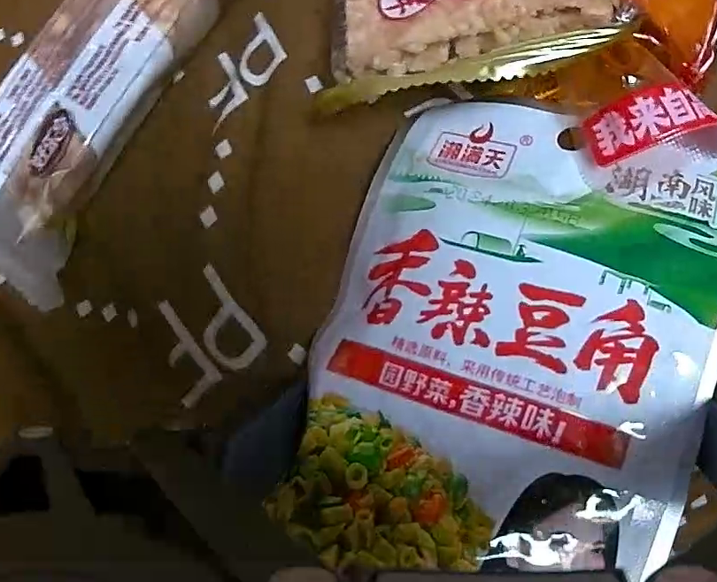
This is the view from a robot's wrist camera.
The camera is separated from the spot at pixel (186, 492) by 8 centimetres.
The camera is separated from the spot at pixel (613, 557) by 12 centimetres.
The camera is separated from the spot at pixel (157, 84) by 17 centimetres.
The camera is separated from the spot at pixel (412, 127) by 17 centimetres.
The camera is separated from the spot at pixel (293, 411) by 14 centimetres.
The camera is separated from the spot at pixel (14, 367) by 16 centimetres.
